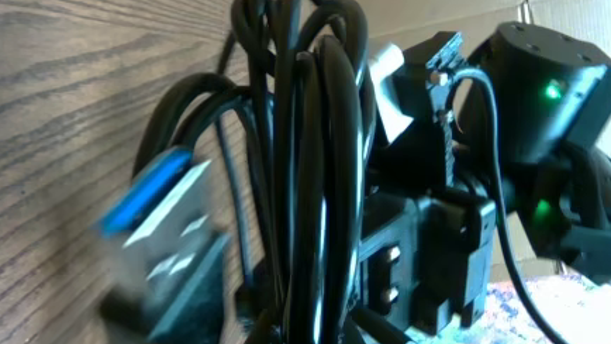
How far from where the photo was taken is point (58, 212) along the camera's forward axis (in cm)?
17.0

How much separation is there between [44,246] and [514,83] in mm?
224

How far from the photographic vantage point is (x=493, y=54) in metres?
0.24

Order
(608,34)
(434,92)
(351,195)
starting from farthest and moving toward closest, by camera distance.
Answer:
1. (608,34)
2. (434,92)
3. (351,195)

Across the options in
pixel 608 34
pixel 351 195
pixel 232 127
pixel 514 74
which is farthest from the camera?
pixel 608 34

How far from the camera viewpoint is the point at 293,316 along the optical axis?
0.270 feet

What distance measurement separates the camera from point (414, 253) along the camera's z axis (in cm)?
20.7

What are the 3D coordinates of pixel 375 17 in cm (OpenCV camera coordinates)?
(14.6, -32.3, 95.4)

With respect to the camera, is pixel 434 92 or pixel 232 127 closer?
pixel 434 92

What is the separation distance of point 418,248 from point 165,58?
7.19 inches

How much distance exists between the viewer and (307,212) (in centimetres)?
8.4

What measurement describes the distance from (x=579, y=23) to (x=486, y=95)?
0.84 m

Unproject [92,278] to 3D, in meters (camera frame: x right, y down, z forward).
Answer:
(-0.084, 0.042, 0.182)

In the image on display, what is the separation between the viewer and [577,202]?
0.849 ft

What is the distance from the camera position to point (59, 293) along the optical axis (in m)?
0.17

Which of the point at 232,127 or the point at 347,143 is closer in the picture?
the point at 347,143

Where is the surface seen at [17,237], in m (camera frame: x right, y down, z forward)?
(-0.095, 0.021, 0.151)

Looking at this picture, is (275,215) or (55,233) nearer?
(275,215)

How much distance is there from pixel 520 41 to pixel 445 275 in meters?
0.13

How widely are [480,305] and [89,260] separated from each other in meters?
0.17

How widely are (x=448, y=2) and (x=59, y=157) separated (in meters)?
0.91

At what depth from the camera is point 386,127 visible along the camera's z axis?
0.653 feet

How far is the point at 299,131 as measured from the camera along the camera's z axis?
0.298ft
